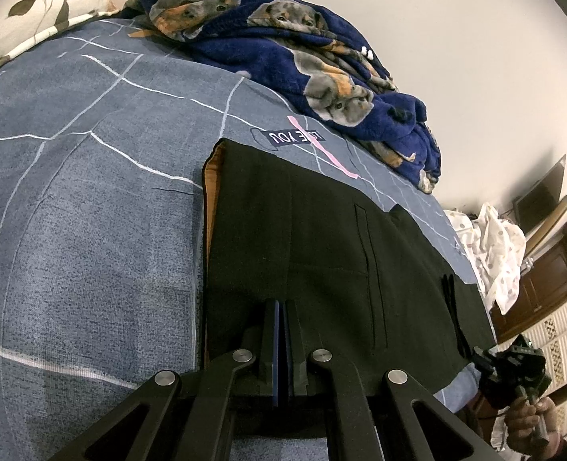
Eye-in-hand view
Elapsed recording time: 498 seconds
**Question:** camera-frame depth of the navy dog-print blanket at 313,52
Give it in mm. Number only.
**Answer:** 325

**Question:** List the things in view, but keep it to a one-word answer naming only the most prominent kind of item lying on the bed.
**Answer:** Clothing

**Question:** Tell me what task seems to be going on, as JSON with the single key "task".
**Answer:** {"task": "folding or laying out a black garment on a bed"}

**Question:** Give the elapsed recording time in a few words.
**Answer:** 498 seconds

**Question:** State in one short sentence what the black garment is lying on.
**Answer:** The black garment is lying on a blue-grey sheet with white lines.

